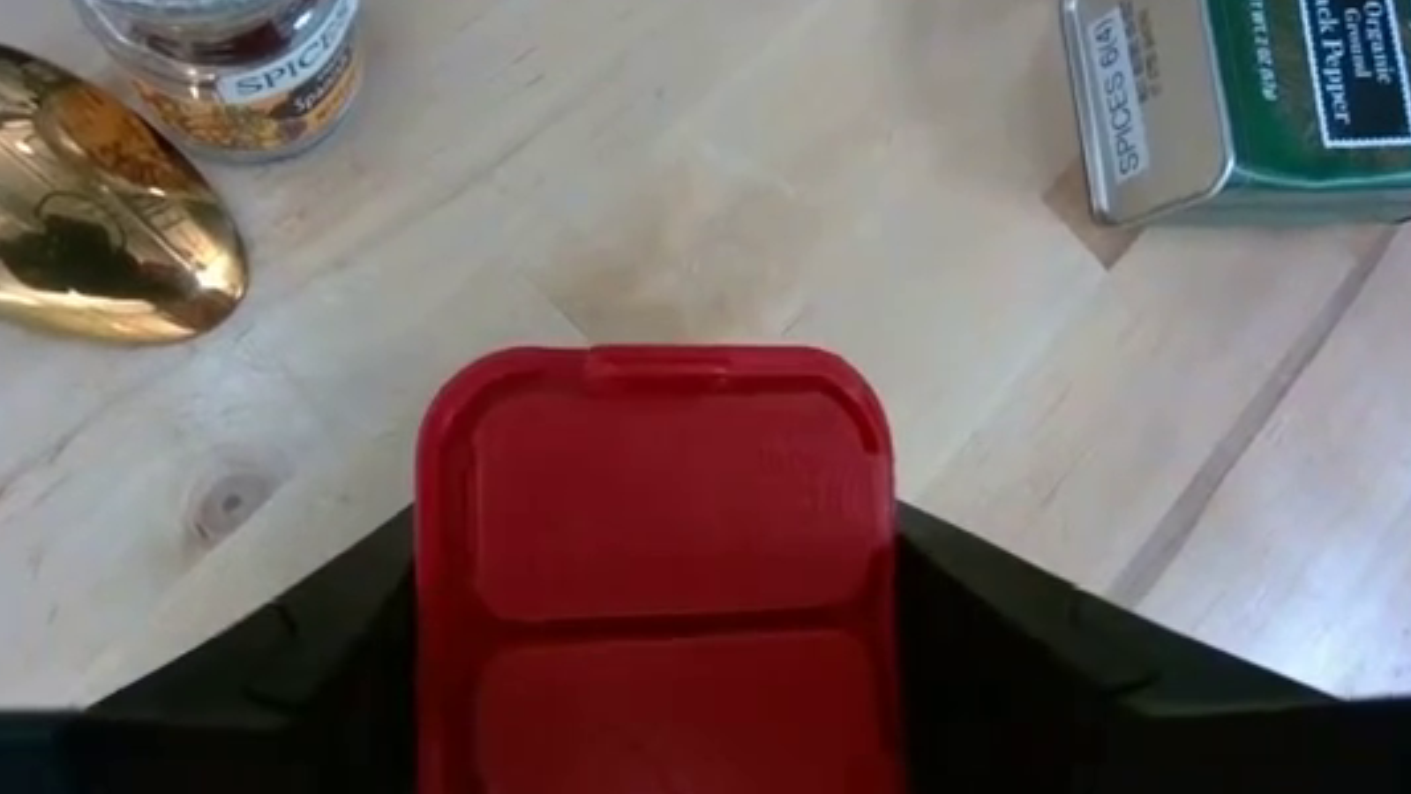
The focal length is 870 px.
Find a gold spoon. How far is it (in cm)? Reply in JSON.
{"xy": [1, 181], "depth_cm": 13.6}
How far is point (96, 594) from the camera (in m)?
0.144
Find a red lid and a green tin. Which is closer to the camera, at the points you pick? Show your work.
Red lid: at (660, 702), depth ≈ 7.6 cm
Green tin: at (1250, 27), depth ≈ 16.6 cm
Compare the depths: 7.6 < 16.6
Answer: red lid
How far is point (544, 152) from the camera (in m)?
0.168
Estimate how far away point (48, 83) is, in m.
0.140
